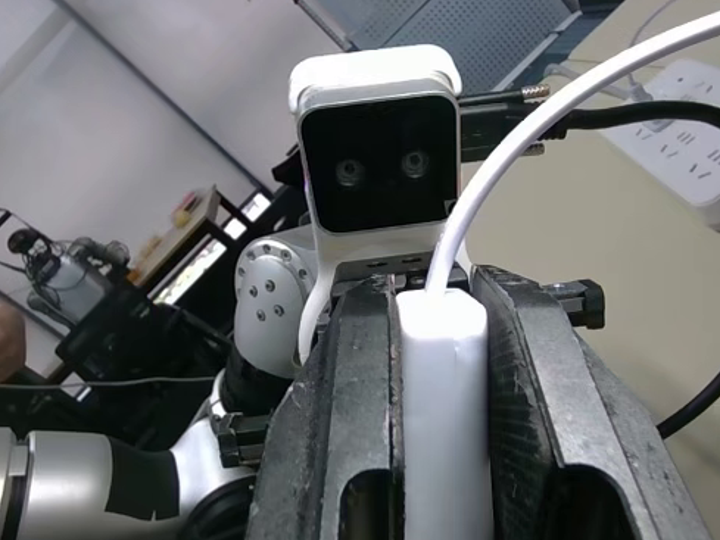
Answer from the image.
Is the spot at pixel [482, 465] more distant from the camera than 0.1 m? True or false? False.
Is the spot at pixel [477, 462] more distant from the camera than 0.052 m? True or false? True.
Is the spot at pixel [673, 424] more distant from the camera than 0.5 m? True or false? False.
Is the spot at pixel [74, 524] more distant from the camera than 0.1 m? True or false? True.
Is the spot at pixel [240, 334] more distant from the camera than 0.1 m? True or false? True.
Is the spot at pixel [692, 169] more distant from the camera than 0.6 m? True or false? False.
